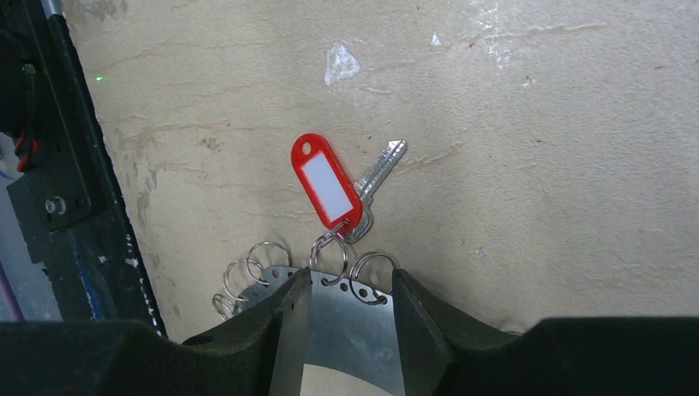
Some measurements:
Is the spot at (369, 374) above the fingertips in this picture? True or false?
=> false
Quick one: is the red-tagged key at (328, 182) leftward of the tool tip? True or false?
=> true
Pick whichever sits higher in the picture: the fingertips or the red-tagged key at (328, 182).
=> the red-tagged key at (328, 182)
